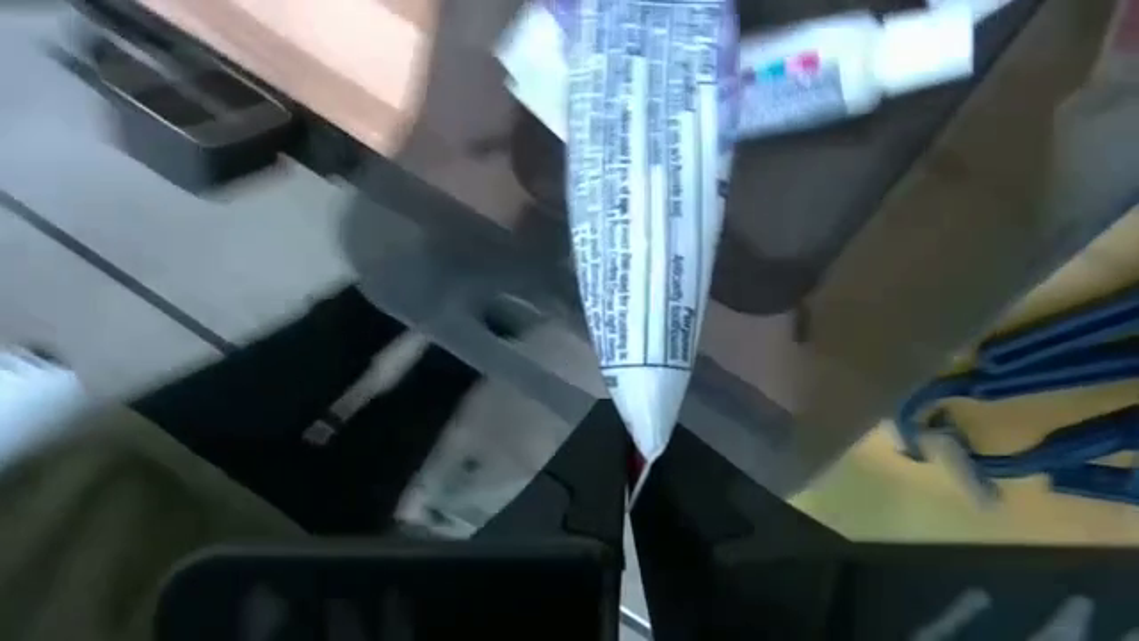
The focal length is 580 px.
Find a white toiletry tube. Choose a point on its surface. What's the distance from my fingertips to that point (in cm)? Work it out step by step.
Where the fingertips would meet: at (626, 422), depth ≈ 10.9 cm
White toiletry tube: at (650, 50), depth ≈ 8.8 cm
Forward = object depth − fingertip depth = 8.8 − 10.9 = -2.1 cm
Right of the fingertips ≈ 0.2 cm
Down from the fingertips ≈ -6.0 cm
Total distance = √(forward² + right² + down²) = √((-2.1)² + 0.2² + (-6.0)²) = 6.4 cm
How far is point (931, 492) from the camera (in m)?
0.215
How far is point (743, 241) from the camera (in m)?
0.202
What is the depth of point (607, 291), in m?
0.085
